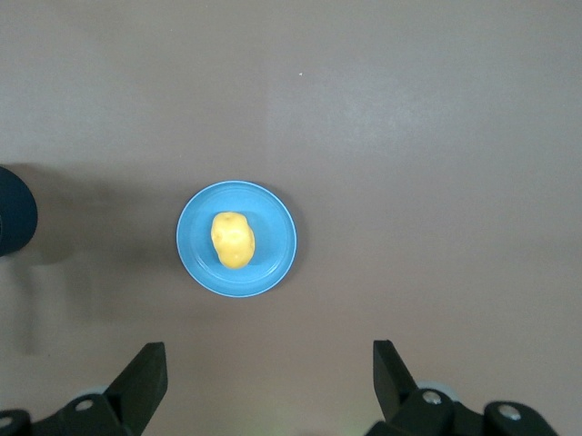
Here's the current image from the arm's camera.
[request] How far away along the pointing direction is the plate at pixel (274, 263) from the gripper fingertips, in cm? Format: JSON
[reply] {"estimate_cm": 43.1}
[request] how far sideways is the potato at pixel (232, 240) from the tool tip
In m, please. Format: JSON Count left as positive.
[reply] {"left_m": 0.079}
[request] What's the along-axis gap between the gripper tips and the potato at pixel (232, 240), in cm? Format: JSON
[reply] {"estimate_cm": 37.7}
